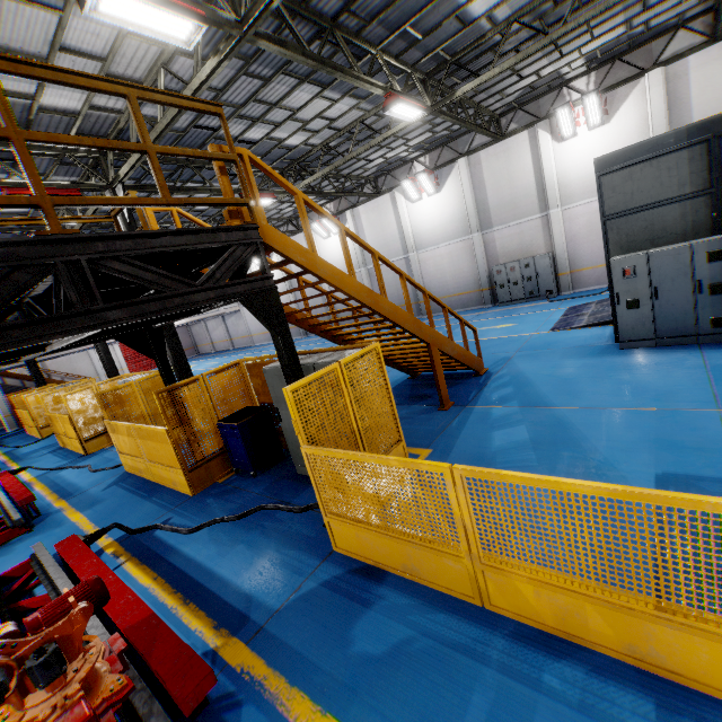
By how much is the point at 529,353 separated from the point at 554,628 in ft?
27.8

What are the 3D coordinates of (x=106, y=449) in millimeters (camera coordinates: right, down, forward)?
(-8836, 3076, 12539)

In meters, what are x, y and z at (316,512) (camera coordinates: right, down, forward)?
(-0.69, 2.36, 5.61)

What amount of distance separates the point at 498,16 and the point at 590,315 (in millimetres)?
9269

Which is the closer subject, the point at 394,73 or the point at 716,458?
the point at 716,458

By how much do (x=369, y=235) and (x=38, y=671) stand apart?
2401cm

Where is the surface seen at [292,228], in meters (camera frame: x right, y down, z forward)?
(-5.30, -10.29, 28.02)

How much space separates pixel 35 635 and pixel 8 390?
3973cm

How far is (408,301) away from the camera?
7309 millimetres

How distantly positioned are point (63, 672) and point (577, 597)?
162 inches

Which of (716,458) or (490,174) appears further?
(490,174)

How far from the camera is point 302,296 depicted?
8.01m

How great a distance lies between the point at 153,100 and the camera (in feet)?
11.7

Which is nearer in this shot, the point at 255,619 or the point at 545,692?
the point at 545,692

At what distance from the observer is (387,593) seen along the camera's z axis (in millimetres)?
3838

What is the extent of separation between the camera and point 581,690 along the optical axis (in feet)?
8.56

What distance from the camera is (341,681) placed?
10.2 feet

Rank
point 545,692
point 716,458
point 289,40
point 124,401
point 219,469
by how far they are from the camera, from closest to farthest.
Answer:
point 545,692, point 716,458, point 219,469, point 289,40, point 124,401

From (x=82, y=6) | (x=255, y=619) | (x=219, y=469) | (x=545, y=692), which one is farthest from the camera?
(x=219, y=469)

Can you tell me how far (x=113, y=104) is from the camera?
9.30 m

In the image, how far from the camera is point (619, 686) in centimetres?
258

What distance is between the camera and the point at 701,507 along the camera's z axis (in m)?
2.10

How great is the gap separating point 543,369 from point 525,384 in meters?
0.99
